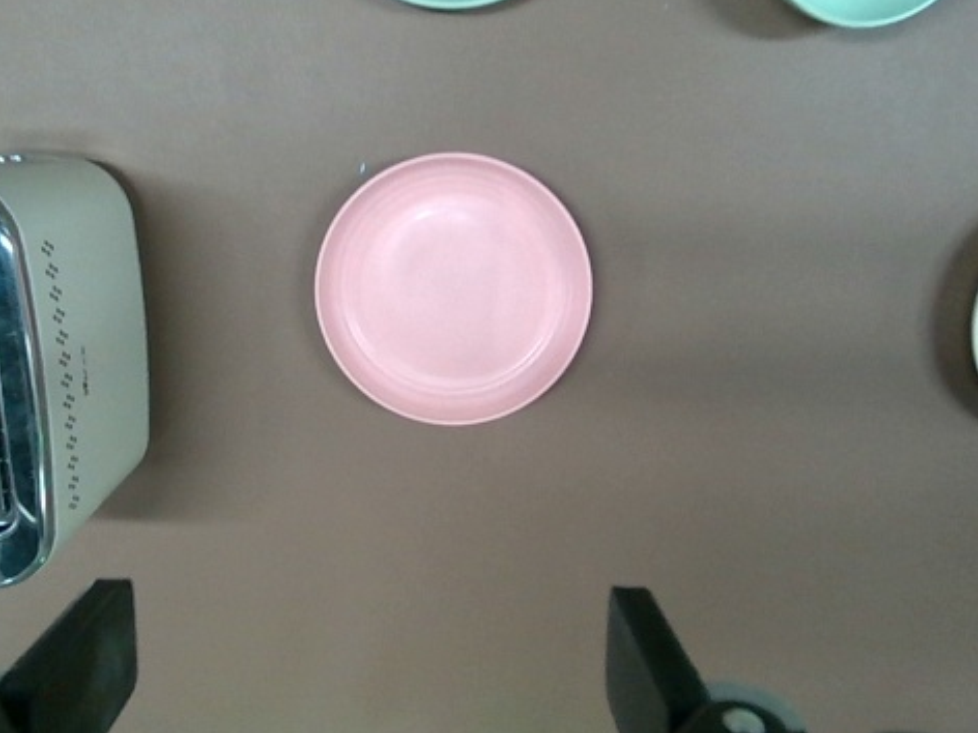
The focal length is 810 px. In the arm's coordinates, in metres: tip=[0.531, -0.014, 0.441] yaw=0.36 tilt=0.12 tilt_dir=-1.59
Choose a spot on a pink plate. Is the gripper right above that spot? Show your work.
Pink plate: at (454, 268)
Going straight down, the gripper lands at: (436, 291)
Offset right in the image ≈ 0.014 m
Offset up in the image ≈ 0.017 m
Image right, in the arm's axes = (cos(yaw), sin(yaw)) = (cos(0.36), sin(0.36)) = (0.936, 0.352)
Image up, in the arm's axes = (-sin(yaw), cos(yaw)) = (-0.352, 0.936)
Move = offset right × image right + offset up × image up = 0.014 × (0.936, 0.352) + 0.017 × (-0.352, 0.936) = (0.007, 0.021) m
New position = tip + move = (0.531, -0.014) + (0.007, 0.021) = (0.538, 0.007) m
Distance to move = √(0.007² + 0.021²) = 0.022 m
Lined up (within 0.02 m)? 0.022 ≥ 0.02, so no
